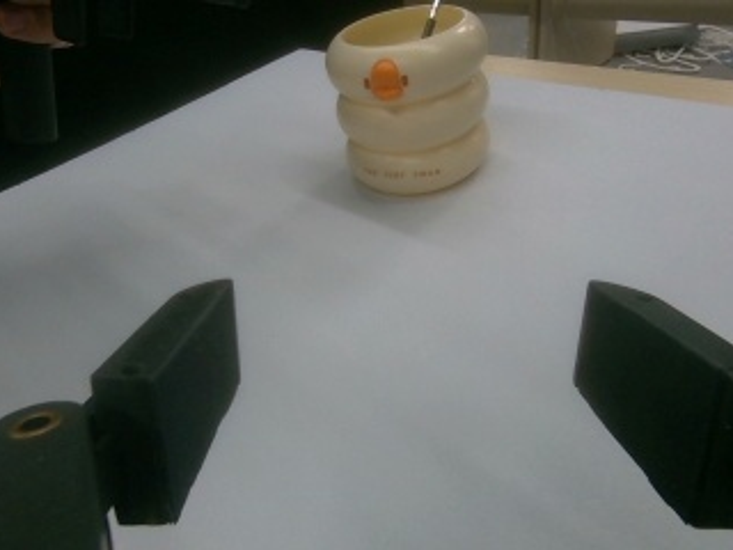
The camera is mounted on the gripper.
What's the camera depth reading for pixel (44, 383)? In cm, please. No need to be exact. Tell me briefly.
That's 27 centimetres.
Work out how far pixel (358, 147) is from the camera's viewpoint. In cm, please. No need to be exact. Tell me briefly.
About 34 centimetres from the camera.
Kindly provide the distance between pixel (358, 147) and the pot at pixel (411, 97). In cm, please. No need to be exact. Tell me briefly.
Roughly 6 centimetres.
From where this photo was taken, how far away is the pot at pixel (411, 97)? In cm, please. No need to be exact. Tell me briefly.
Close to 29 centimetres.
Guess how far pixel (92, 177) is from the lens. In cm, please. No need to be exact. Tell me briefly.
Somewhere near 45 centimetres.
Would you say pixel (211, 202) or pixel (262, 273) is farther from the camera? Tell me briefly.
Pixel (211, 202) sits farther back.
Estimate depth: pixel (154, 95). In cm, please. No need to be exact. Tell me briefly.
I'd estimate 58 centimetres.
